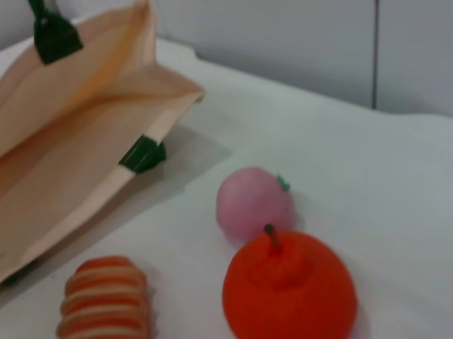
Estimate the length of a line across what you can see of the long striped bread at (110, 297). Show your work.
Real size ≈ 5.9 cm
Opposite edges: (64, 297), (148, 297)
Size in the image = 148 - 64 = 84 px
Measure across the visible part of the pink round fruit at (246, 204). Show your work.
Real size ≈ 6.1 cm
Opposite edges: (216, 214), (289, 191)
Size in the image = √((289 - 216)² + (214 - 191)²) = 77 px
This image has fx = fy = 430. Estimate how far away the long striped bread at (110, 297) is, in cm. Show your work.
Depth = focal length · real size / size in the image = 430 · 5.9 / 84 = 30.2 cm
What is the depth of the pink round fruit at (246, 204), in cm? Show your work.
Depth = focal length · real size / size in the image = 430 · 6.1 / 77 = 34.1 cm
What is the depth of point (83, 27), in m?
0.407
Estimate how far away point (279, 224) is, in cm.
33.1
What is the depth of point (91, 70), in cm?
46.1
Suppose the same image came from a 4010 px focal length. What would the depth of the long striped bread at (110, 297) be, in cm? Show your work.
Depth = focal length · real size / size in the image = 4010 · 5.9 / 84 = 281.7 cm
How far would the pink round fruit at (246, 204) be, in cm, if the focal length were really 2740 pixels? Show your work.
Depth = focal length · real size / size in the image = 2740 · 6.1 / 77 = 217.1 cm
